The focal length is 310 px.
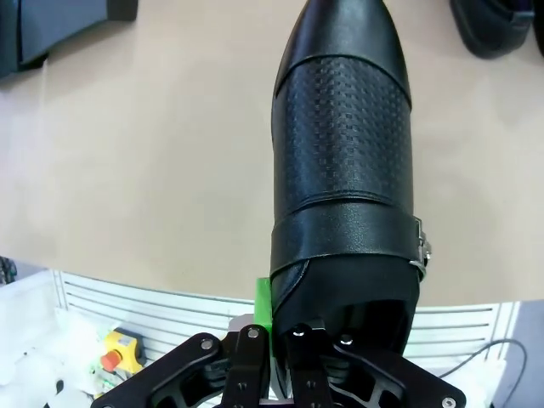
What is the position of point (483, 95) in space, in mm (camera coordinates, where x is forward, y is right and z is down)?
(264, 232, -125)

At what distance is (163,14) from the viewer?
0.341 metres

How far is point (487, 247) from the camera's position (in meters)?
0.287

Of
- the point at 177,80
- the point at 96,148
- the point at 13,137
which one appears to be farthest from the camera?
the point at 13,137

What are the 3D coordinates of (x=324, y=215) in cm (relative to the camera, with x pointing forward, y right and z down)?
(11.2, 2.0, 0.2)

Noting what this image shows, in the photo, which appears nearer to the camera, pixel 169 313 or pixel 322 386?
pixel 322 386

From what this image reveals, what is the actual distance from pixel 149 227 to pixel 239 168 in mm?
151

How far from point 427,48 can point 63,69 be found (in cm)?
53.7

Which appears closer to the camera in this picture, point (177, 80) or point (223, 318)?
point (177, 80)

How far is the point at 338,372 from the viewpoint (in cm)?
9.8

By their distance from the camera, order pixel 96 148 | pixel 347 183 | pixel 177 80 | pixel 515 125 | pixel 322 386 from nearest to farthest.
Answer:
pixel 322 386 < pixel 347 183 < pixel 515 125 < pixel 177 80 < pixel 96 148

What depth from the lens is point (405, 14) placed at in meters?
0.272

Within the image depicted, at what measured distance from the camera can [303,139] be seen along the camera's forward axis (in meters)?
0.124

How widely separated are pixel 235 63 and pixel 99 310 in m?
0.629

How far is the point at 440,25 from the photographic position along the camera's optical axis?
0.263 metres

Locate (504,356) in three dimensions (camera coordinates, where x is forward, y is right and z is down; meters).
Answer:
(0.410, 0.437, 0.273)

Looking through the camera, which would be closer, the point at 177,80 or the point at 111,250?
the point at 177,80

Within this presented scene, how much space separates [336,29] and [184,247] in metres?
0.319

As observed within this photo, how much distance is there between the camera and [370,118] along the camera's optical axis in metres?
0.120

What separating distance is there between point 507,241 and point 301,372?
1.068ft

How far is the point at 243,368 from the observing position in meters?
0.087

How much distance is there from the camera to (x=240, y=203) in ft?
1.157

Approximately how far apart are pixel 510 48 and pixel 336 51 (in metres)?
0.248
